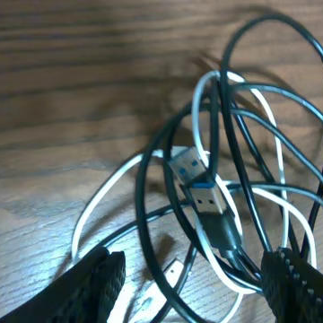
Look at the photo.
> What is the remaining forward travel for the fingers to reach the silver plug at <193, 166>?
0.05m
